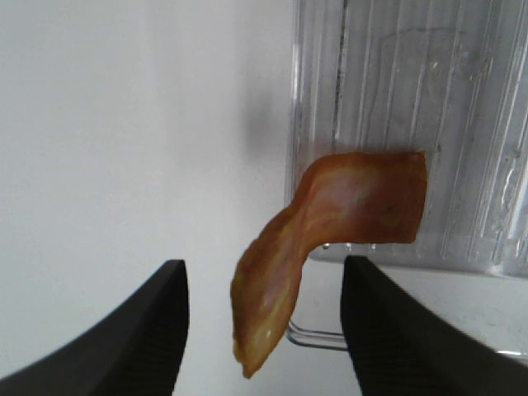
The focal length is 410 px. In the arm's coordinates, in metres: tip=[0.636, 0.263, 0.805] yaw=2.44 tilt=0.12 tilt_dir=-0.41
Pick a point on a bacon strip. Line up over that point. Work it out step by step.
Bacon strip: pixel (355, 197)
Going straight down, the gripper lands at: (262, 287)
Gap right in the image ≈ 0.035 m
Gap up in the image ≈ -0.001 m
Image right, in the arm's axes = (cos(yaw), sin(yaw)) = (cos(2.44), sin(2.44)) = (-0.764, 0.645)
Image up, in the arm's axes = (-sin(yaw), cos(yaw)) = (-0.645, -0.764)
Move = gap right × image right + gap up × image up = 0.035 × (-0.764, 0.645) + (-0.001) × (-0.645, -0.764) = (-0.026, 0.023) m
Target = tip + move = (0.636, 0.263) + (-0.026, 0.023) = (0.610, 0.286) m
Distance to move = √((-0.026)² + 0.023²) = 0.035 m
Lined up before the move (within 0.02 m)? 0.035 ≥ 0.02, so no
